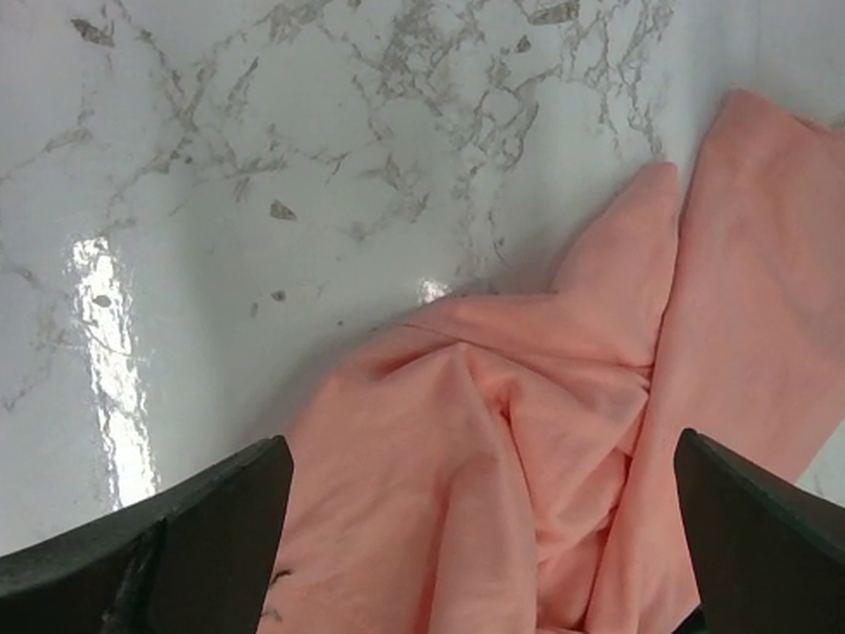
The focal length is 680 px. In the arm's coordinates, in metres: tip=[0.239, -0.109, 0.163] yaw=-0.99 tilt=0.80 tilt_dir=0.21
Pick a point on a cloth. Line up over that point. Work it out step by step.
Cloth: at (482, 567)
Going straight down, the gripper lands at: (361, 361)
Gap right in the picture ≈ 0.045 m
Gap up in the picture ≈ -0.090 m
Picture right, in the arm's axes = (cos(yaw), sin(yaw)) = (cos(-0.99), sin(-0.99)) = (0.549, -0.836)
Picture up, in the arm's axes = (-sin(yaw), cos(yaw)) = (0.836, 0.549)
Move = gap right × picture right + gap up × picture up = 0.045 × (0.549, -0.836) + (-0.090) × (0.836, 0.549) = (-0.051, -0.087) m
Goal = tip + move = (0.239, -0.109) + (-0.051, -0.087) = (0.188, -0.196) m
Distance to move = √((-0.051)² + (-0.087)²) = 0.101 m
Already lined up (within 0.02 m)? 0.101 ≥ 0.02, so no
